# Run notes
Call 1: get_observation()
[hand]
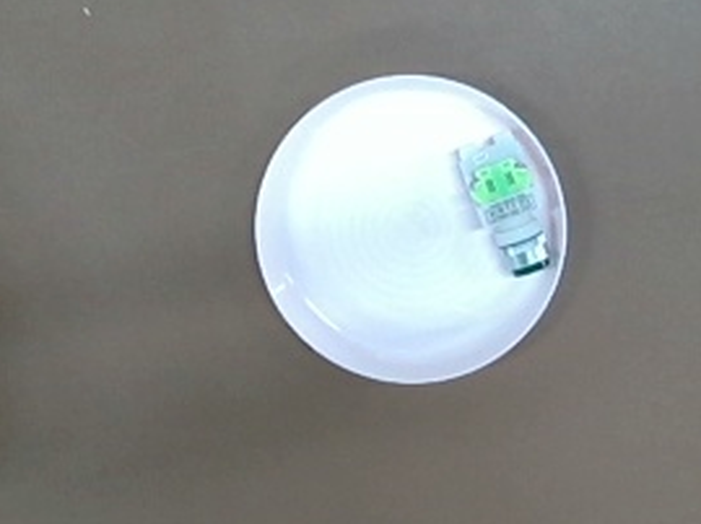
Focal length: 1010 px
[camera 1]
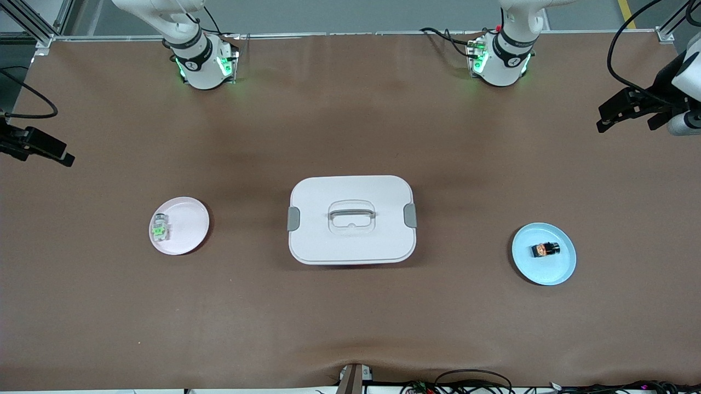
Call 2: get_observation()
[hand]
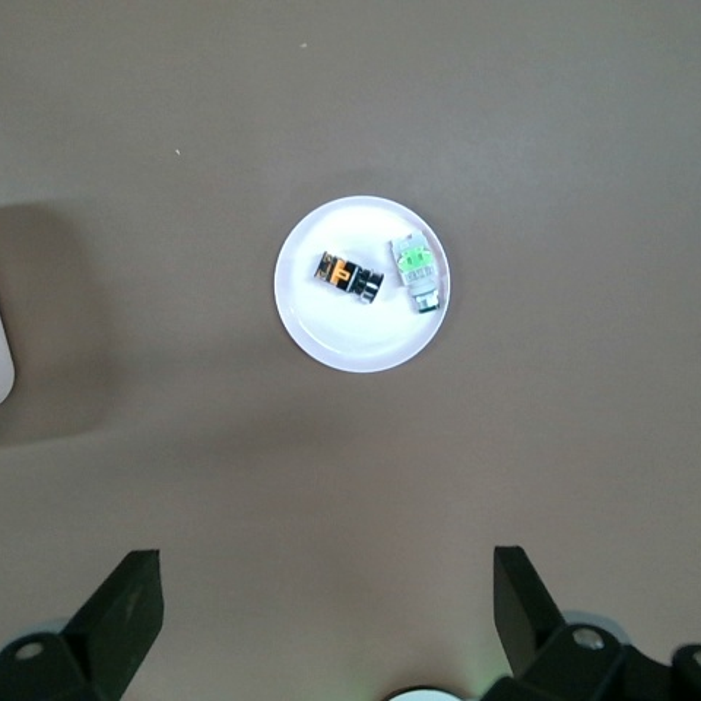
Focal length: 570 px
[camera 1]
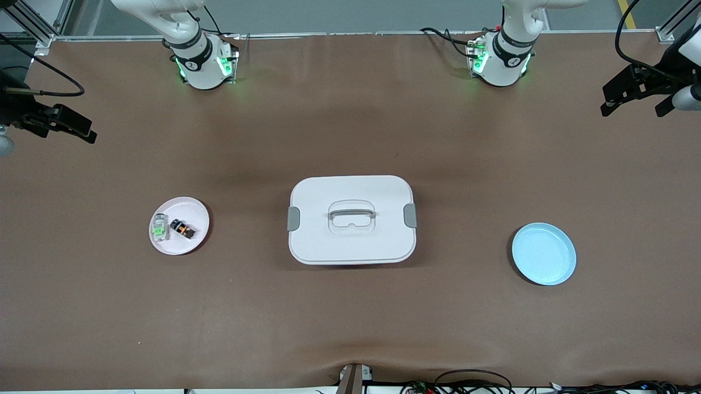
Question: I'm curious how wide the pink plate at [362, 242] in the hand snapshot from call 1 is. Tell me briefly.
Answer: Around 185 millimeters across.

